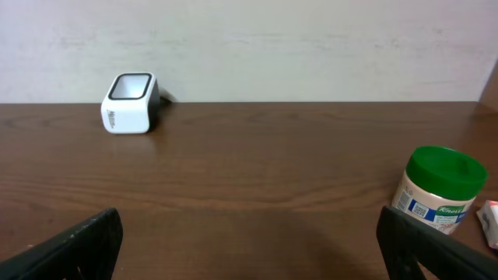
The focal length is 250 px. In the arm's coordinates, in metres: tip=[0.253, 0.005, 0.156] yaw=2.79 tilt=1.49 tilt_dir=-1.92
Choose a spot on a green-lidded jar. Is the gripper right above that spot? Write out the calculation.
Green-lidded jar: pixel (445, 176)
Spot straight below the gripper: below the picture
Error right in the picture: about 0.196 m
Error up in the picture: about 0.138 m
Picture right, in the arm's axes = (cos(yaw), sin(yaw)) = (cos(2.79), sin(2.79)) = (-0.939, 0.344)
Picture up, in the arm's axes = (-sin(yaw), cos(yaw)) = (-0.344, -0.939)
Move = error right * picture right + error up * picture up = 0.196 * (-0.939, 0.344) + 0.138 * (-0.344, -0.939) = (-0.232, -0.062) m
Target = tip + move = (0.253, 0.005) + (-0.232, -0.062) = (0.021, -0.057) m
Distance to move = sqrt((-0.232)^2 + (-0.062)^2) = 0.240 m
Lined up (within 0.02 m)? 0.240 >= 0.02, so no
